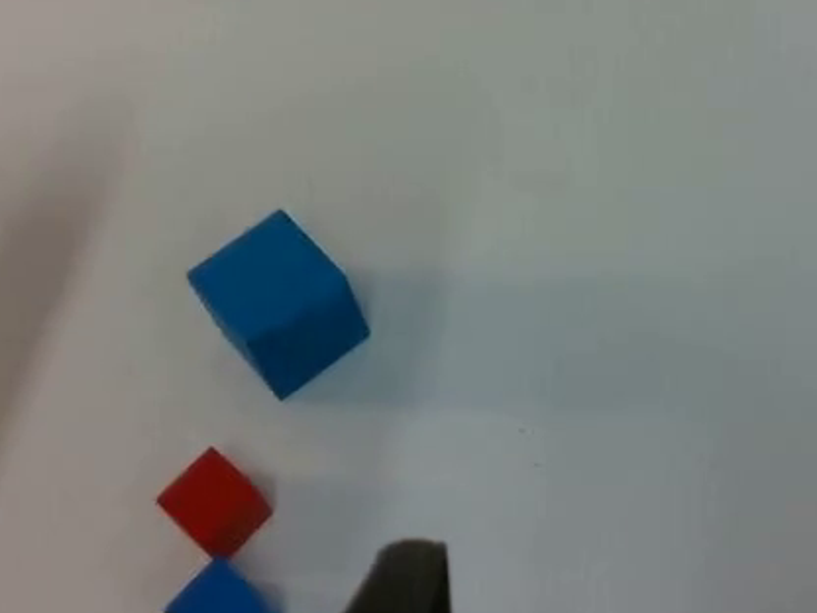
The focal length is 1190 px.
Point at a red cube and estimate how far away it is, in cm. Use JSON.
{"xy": [217, 505], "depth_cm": 46.8}
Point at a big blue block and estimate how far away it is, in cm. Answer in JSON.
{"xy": [273, 293], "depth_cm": 48.7}
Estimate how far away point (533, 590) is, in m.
0.459
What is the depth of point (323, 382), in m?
0.522
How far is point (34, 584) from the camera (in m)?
0.486
